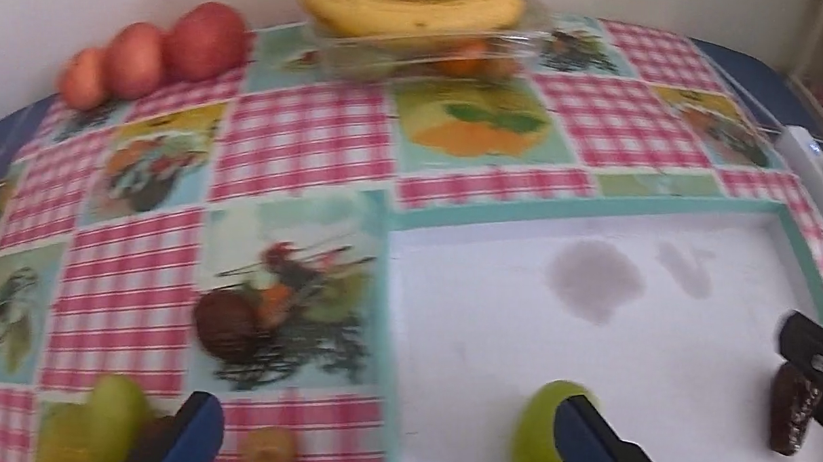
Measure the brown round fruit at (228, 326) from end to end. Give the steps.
Real span: about 3.7 cm
Edge pixels: (220, 288), (236, 363)
Span in pixels = sqrt((236 - 220)^2 + (363 - 288)^2) = 77 px
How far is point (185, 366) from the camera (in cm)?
19.9
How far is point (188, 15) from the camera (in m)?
0.290
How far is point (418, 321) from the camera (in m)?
0.200
